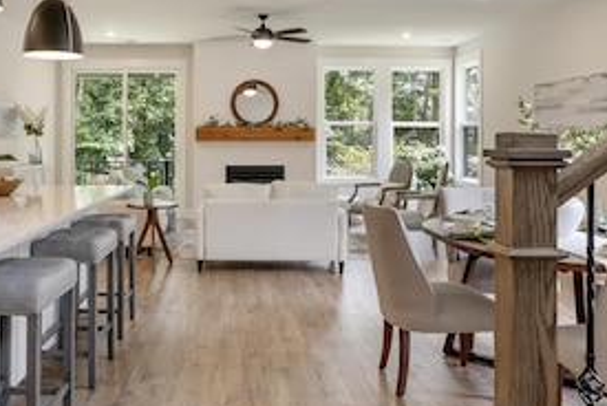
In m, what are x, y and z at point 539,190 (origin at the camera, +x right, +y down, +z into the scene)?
(0.44, -0.03, 1.29)

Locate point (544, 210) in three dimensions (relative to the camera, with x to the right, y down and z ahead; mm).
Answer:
(448, 7, 1287)

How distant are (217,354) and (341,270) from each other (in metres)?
2.34

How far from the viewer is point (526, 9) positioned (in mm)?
6796

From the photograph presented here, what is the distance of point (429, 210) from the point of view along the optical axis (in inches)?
291

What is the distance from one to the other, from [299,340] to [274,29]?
4.74 metres

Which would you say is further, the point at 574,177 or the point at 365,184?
the point at 365,184

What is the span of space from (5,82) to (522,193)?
6.78 m

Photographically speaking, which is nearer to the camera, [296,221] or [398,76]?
[296,221]

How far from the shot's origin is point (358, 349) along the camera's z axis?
3816 mm

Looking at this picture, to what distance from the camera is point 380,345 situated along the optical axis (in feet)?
12.8

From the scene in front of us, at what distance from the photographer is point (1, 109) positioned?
21.6 feet

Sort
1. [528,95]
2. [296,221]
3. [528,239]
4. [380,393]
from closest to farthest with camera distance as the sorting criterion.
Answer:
[528,239]
[380,393]
[296,221]
[528,95]

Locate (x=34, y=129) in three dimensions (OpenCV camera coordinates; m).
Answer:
(-3.19, -0.88, 7.27)

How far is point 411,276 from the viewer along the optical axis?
2.97 metres

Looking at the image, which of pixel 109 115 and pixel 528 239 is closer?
pixel 528 239

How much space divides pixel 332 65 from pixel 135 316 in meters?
5.75

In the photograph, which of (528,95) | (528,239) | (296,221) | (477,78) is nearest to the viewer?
(528,239)

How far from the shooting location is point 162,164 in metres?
9.08

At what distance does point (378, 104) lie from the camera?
9.26m

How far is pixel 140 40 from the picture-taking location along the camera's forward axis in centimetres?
841

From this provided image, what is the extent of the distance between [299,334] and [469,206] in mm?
1786

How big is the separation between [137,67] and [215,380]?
652 cm
